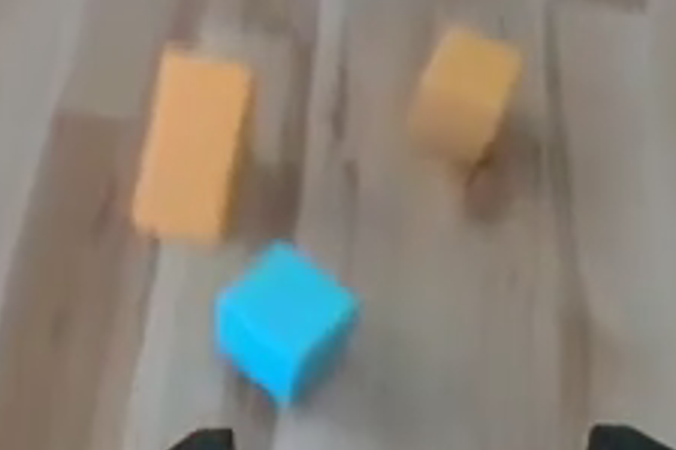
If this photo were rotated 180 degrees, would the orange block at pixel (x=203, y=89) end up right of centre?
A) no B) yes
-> B
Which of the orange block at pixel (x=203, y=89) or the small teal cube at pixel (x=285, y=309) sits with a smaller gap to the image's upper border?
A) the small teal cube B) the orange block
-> B
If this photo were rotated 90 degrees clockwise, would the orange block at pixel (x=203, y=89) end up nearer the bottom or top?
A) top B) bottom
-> A
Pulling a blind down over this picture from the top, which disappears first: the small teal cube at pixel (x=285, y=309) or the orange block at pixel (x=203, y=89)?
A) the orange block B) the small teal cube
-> A
